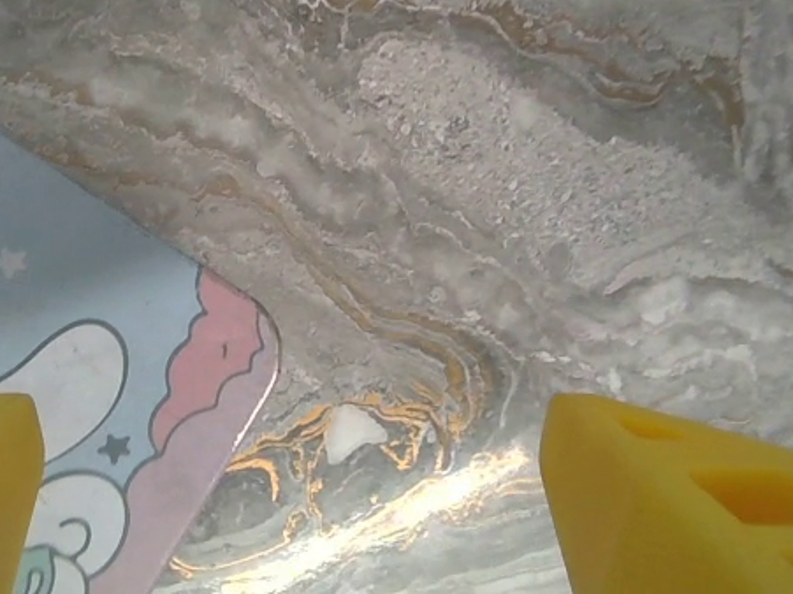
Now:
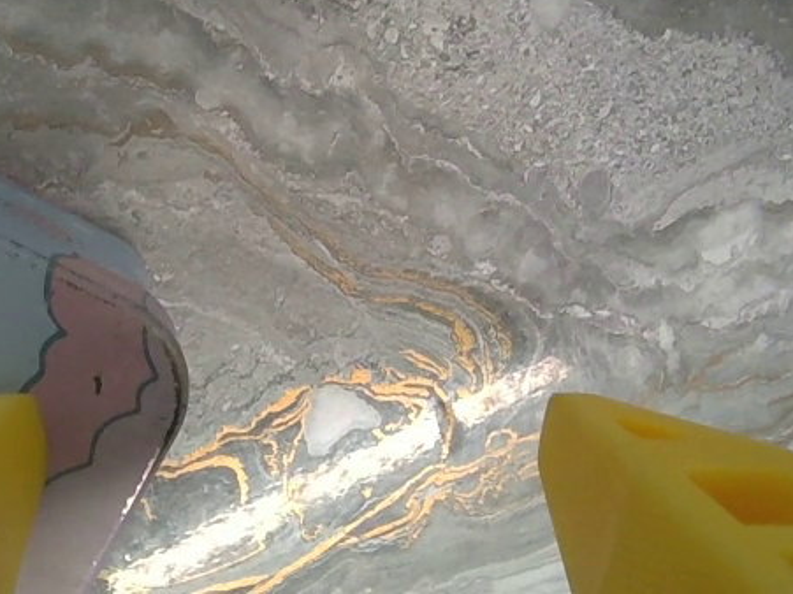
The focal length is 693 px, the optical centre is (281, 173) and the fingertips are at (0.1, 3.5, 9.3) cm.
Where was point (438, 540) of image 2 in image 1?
[430, 546]
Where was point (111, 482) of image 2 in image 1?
[228, 420]
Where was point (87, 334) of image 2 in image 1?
[220, 315]
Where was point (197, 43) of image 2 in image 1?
[261, 126]
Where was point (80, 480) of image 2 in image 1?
[208, 418]
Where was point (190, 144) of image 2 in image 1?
[251, 203]
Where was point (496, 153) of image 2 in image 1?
[482, 225]
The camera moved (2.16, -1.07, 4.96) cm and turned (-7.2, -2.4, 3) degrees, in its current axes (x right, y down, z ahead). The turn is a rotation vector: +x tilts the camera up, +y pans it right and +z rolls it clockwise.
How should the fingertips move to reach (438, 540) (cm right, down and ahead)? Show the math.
In image 1: (430, 546)
Lens distortion: small
Without the rotation = (430, 546) rotated by (7.2, 2.4, -3) degrees = (468, 435)
Shift in y = 435 − 540 = -105 px
Pixels from centre = 435 − 173 = 262 px
Depth = (focal length × move down − pixels from centre × move ahead) ÷ shift = (693 × (-1.07) − 262 × 4.96) ÷ (-105) = (-741.51 − 1299.52) ÷ (-105) = -2041.03 ÷ (-105) = 19.4 cm
Right of the camera ≈ 4.5 cm
Down from the camera ≈ 10.4 cm
From the fingertips = (right, down, depth) − fingertips = (4.5, 10.4, 19.4) − (0.1, 3.5, 9.3) = (4.4, 6.9, 10.1) cm
Is that point where the fingertips would close? no
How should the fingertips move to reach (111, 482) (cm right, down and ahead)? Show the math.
In image 1: (228, 420)
Lens distortion: small
Without the rotation = (228, 420) rotated by (7.2, 2.4, -3) degrees = (269, 327)
Shift in x = 269 − 111 = 158 px
Pixels from centre = 269 − 281 = -12 px
Depth = (focal length × move right − pixels from centre × move ahead) ÷ shift = (693 × 2.16 − (-12) × 4.96) ÷ 158 = (1496.88 − (-59.52)) ÷ 158 = 1556.4 ÷ 158 = 9.9 cm
Right of the camera = (x − centre x) × depth ÷ focal length = (111 − 281) × 9.9 ÷ 693 = -2.4 cm
Down from the camera = (y − centre y) × depth ÷ focal length = (482 − 173) × 9.9 ÷ 693 = 4.4 cm
From the fingertips = (right, down, depth) − fingertips = (-2.4, 4.4, 9.9) − (0.1, 3.5, 9.3) = (-2.5, 0.9, 0.6) cm
Is that point where the fingertips would close? maybe
